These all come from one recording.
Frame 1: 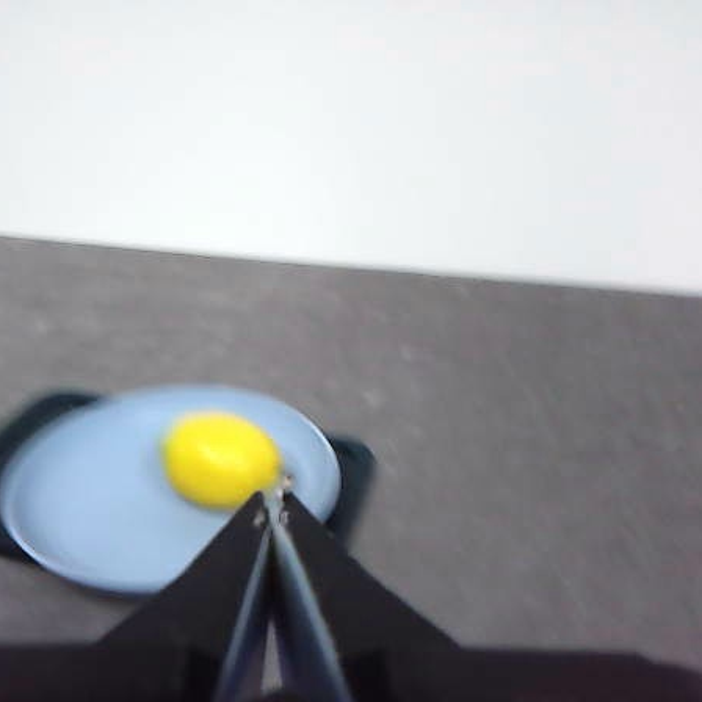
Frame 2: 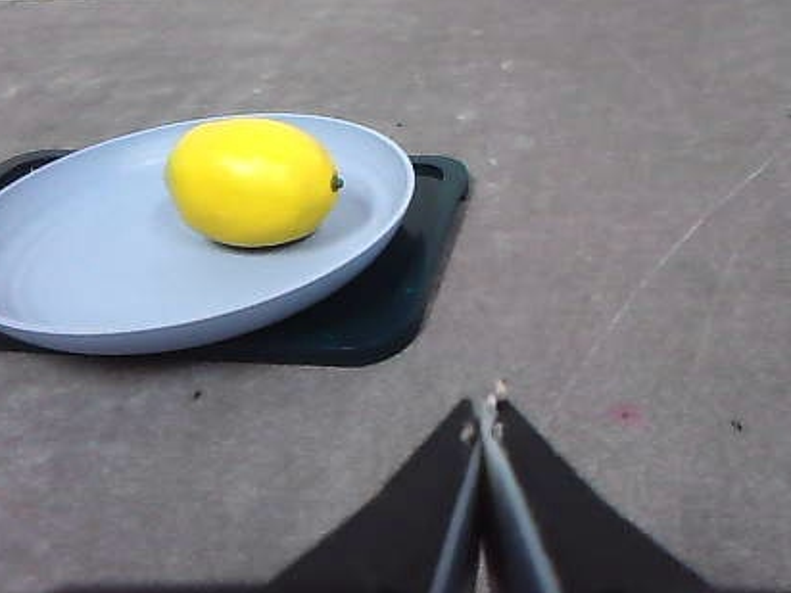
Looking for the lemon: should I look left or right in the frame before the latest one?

left

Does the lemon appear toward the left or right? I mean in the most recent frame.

left

